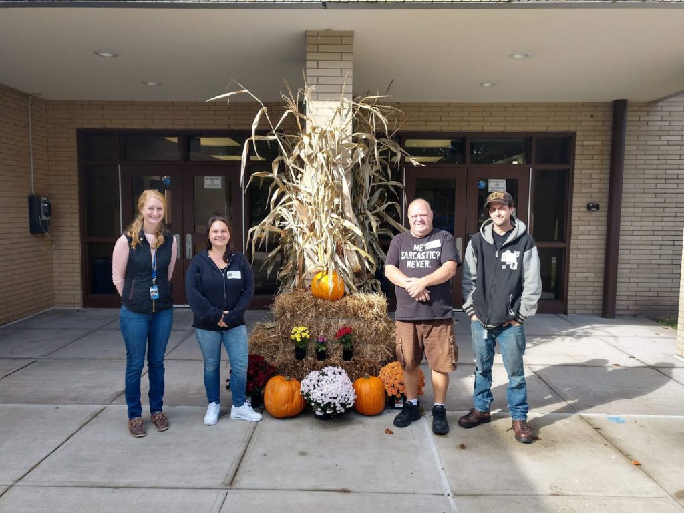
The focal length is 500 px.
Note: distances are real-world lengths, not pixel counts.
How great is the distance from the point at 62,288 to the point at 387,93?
5.89 meters

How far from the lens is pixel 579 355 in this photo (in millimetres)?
5621

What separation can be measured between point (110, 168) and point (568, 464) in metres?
7.47

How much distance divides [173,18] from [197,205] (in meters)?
3.66

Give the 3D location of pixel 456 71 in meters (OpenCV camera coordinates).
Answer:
(1.41, -2.27, 6.14)

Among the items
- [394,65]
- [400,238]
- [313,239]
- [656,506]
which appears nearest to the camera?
[656,506]

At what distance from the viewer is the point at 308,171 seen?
4594 millimetres

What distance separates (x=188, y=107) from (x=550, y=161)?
226 inches

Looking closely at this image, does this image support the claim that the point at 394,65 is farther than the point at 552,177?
No

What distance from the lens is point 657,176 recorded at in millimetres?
7617

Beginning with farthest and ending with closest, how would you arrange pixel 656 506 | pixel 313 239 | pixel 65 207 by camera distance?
pixel 65 207, pixel 313 239, pixel 656 506

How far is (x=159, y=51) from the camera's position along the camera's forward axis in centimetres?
543

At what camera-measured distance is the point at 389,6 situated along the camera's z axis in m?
4.32

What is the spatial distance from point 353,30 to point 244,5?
3.66 ft

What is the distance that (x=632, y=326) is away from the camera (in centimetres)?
703

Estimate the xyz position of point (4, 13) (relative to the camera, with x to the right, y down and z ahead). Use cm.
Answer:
(-300, -216, 444)

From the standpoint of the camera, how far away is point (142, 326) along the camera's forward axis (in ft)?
11.4

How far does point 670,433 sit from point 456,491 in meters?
1.93

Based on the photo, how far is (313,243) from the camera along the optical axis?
4.59m

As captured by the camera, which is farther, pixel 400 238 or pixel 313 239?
pixel 313 239

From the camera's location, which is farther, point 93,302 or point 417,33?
point 93,302

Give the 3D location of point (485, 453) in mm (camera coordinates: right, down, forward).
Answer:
(954, 1310, 3328)

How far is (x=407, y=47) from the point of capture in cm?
529
